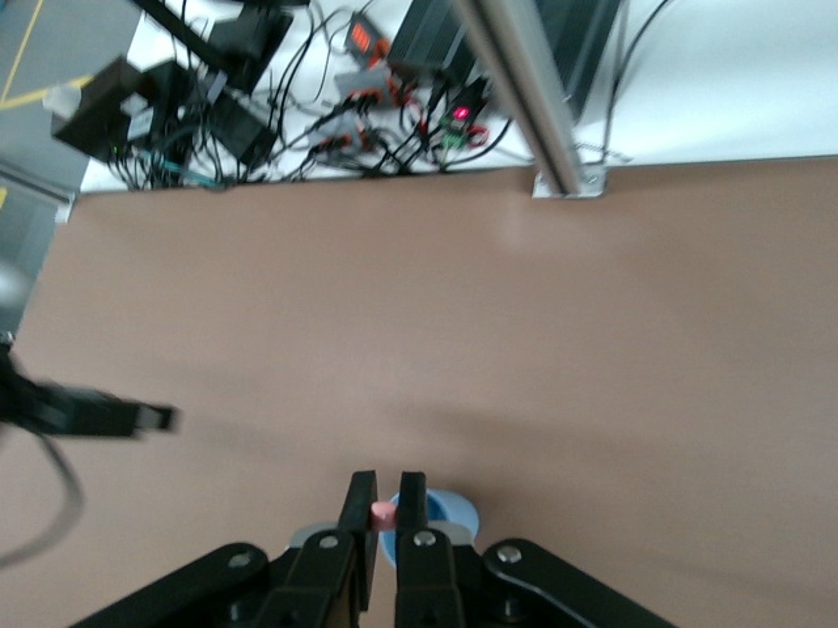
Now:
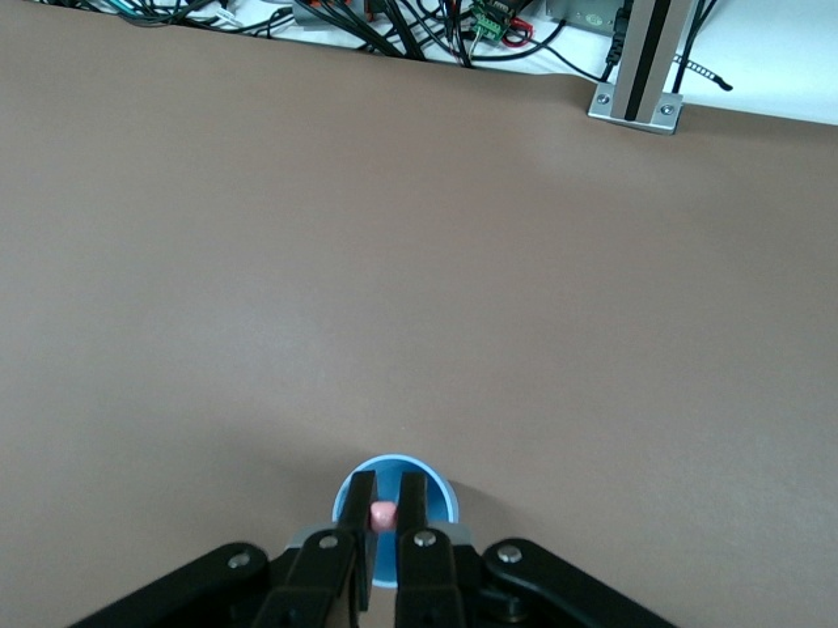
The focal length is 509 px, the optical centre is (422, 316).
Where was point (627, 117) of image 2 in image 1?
[563, 192]
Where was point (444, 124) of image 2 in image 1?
[431, 224]
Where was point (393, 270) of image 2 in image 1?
[410, 346]
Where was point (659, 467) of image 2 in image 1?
[619, 470]
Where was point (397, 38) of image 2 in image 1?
[389, 161]
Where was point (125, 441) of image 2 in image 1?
[255, 497]
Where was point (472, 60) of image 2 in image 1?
[446, 166]
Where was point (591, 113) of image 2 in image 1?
[535, 194]
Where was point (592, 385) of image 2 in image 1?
[562, 413]
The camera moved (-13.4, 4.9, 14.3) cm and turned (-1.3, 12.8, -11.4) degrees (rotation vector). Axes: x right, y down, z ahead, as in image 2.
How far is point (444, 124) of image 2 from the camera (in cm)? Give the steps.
Match in image 1: (431, 224)
Lens distortion: small
Corrected for the turn = (431, 224) rotated by (1.3, -12.8, 11.4) degrees = (336, 203)
Disparity in x = 336 - 444 = -108 px
Pixels from centre = 336 - 422 = -86 px
Depth = (focal length * move right - pixels from centre * move ahead) / disparity = (509 * (-13.4) - (-86) * 14.3) / (-108) = (-6820.6 - (-1229.8)) / (-108) = -5590.8 / (-108) = 51.8 cm
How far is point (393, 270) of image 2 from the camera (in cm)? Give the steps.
Match in image 1: (410, 346)
Lens distortion: small
Corrected for the turn = (410, 346) rotated by (1.3, -12.8, 11.4) degrees = (290, 321)
Disparity in x = 290 - 393 = -103 px
Pixels from centre = 290 - 422 = -132 px
Depth = (focal length * move right - pixels from centre * move ahead) / disparity = (509 * (-13.4) - (-132) * 14.3) / (-103) = (-6820.6 - (-1887.6)) / (-103) = -4933 / (-103) = 47.9 cm
